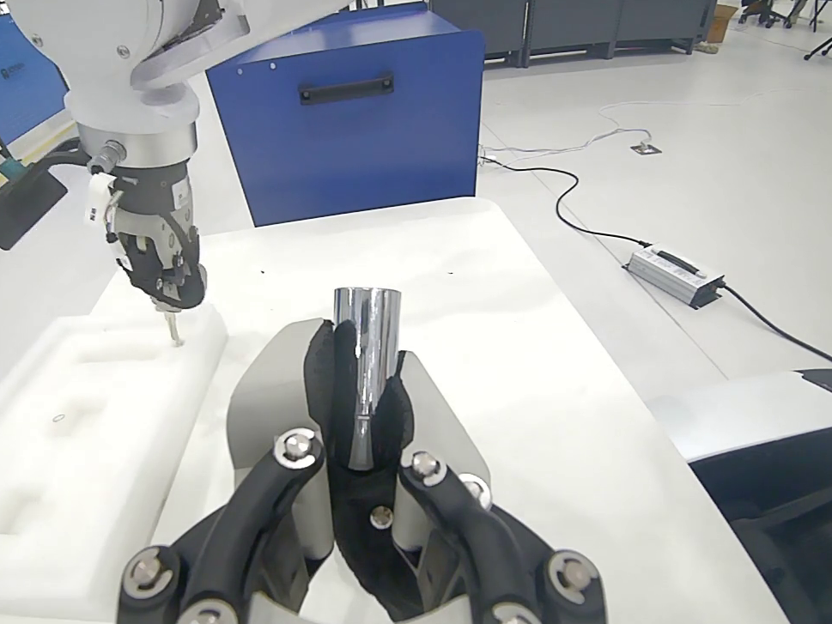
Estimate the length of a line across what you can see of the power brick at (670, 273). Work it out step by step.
Actual size ≈ 29.4 cm
Edge pixels: (632, 254), (718, 297)
Size in pixels = √((718 - 632)² + (297 - 254)²) = 96 px
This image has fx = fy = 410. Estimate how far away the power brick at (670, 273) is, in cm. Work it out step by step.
Depth = focal length × actual size / size in pixels = 410 × 29.4 / 96 = 125.6 cm
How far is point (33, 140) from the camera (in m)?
3.87
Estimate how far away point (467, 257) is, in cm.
53.3
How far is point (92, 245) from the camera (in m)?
2.09
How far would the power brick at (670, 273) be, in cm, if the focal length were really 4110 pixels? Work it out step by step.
Depth = focal length × actual size / size in pixels = 4110 × 29.4 / 96 = 1258.7 cm
